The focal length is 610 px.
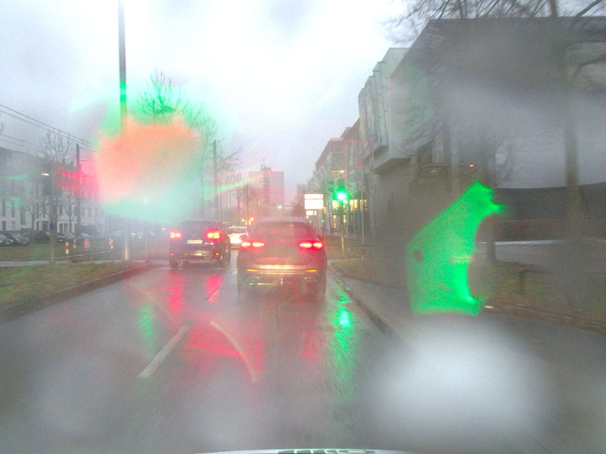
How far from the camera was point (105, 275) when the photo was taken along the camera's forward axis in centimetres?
1580

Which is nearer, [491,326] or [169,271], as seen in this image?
[491,326]

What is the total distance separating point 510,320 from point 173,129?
25197mm

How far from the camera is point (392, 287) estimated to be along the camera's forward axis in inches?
538

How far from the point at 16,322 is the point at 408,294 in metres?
7.35

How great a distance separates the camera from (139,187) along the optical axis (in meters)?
23.5

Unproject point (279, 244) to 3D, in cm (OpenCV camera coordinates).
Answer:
(-46, 33, 1185)

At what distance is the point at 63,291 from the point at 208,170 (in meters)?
34.6

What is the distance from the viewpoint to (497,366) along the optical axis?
646 centimetres

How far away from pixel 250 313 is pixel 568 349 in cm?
621

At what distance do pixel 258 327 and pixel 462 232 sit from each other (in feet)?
107

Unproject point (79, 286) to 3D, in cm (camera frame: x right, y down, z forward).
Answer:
(-498, 127, 1357)

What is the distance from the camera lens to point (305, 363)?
11742 millimetres

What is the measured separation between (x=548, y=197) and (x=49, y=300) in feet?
215

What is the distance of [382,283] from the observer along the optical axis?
1449cm

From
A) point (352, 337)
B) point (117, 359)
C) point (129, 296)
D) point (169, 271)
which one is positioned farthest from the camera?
point (169, 271)

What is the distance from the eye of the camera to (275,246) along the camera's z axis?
11.9m

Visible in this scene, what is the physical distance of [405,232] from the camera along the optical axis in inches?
1181

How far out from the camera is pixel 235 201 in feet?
39.1

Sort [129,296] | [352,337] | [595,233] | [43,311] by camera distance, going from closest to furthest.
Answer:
[43,311]
[352,337]
[129,296]
[595,233]

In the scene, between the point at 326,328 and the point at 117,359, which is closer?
the point at 117,359

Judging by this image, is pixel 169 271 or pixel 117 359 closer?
pixel 117 359

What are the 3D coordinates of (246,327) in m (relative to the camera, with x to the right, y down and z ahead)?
(-1.09, 1.84, 11.73)
